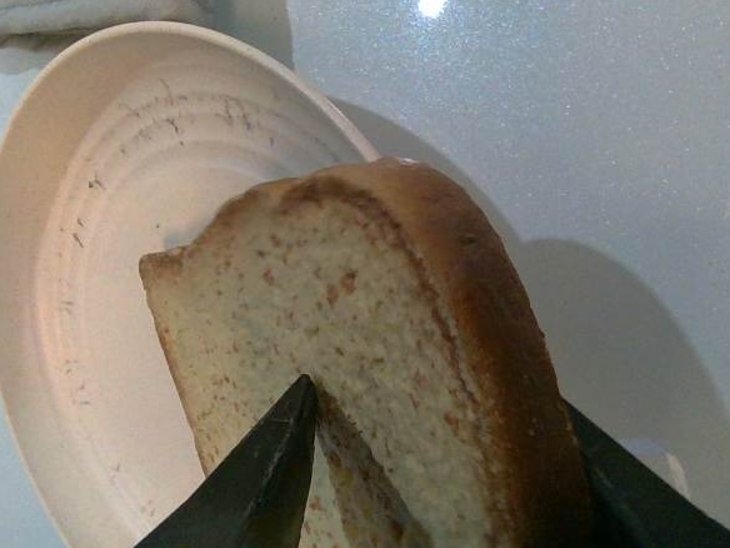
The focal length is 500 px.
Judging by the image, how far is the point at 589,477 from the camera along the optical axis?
0.236 ft

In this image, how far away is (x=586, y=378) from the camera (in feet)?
0.414

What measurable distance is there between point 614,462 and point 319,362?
53mm

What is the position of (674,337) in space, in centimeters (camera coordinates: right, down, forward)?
(7.3, 1.5, 11.5)

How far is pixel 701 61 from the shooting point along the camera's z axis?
106 mm

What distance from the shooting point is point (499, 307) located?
0.223 ft

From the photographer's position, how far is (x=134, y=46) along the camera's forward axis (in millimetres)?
149

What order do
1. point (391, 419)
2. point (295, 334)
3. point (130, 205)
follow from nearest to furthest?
1. point (391, 419)
2. point (295, 334)
3. point (130, 205)

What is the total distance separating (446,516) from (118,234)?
0.584 ft

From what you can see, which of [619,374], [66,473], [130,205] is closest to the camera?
[619,374]

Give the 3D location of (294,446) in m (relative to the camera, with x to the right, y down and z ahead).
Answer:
(-0.011, 0.028, 0.080)

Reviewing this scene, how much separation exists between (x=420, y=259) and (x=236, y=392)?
0.259ft

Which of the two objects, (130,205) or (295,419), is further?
(130,205)

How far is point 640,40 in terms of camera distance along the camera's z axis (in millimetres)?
111

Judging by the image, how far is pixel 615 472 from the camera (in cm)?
7.1

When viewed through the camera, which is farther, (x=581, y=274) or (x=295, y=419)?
(x=581, y=274)

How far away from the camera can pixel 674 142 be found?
0.361ft

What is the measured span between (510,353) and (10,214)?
0.213 metres

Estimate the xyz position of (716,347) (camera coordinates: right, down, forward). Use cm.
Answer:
(8.1, 1.7, 11.1)

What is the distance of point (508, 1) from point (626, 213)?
6.0 centimetres

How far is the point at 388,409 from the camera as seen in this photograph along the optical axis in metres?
0.082

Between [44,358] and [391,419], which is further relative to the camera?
[44,358]
